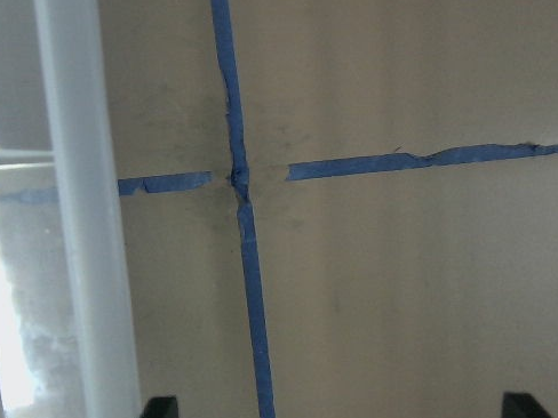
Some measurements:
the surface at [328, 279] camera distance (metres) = 0.327
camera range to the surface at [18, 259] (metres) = 0.327
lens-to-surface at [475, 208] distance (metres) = 0.319
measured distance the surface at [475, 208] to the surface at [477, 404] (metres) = 0.131
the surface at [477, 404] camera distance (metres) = 0.340
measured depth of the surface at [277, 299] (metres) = 0.329
